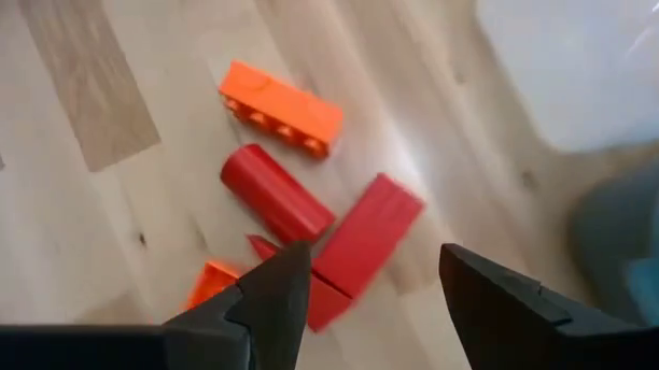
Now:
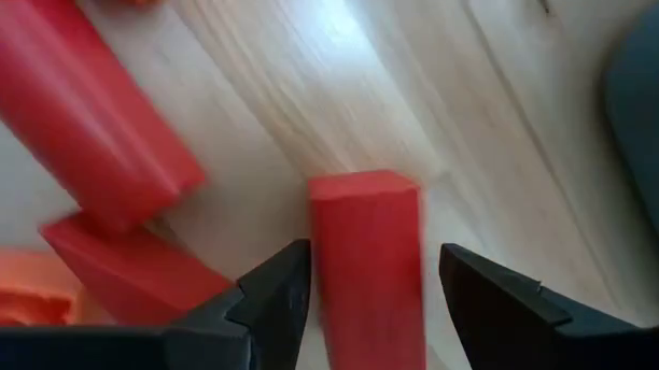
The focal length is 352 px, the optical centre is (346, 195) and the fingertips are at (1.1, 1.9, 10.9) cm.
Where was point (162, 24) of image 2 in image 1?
[324, 168]
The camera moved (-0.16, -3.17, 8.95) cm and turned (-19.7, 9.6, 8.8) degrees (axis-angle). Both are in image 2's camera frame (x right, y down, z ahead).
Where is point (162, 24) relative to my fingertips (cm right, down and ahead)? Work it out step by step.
In image 1: (324, 168)
Lens distortion: small
Corrected for the turn = (324, 168) rotated by (19.7, -9.6, -8.8) degrees = (244, 44)
Shift in x = 244 − 162 = 82 px
Pixels from centre = 244 − 346 = -102 px
Depth = (focal length × move right − pixels from centre × move ahead) ÷ shift = (352 × (-0.16) − (-102) × 8.95) ÷ 82 = (-56.32 − (-912.9)) ÷ 82 = 856.58 ÷ 82 = 10.4 cm
Right of the camera = (x − centre x) × depth ÷ focal length = (162 − 346) × 10.4 ÷ 352 = -5.4 cm
Down from the camera = (y − centre y) × depth ÷ focal length = (24 − 195) × 10.4 ÷ 352 = -5.1 cm
Offset = (right, down, depth) − fingertips = (-5.4, -5.1, 10.4) − (1.1, 1.9, 10.9) = (-6.5, -7.0, -0.5) cm
Would the fingertips close on that exact spot? no
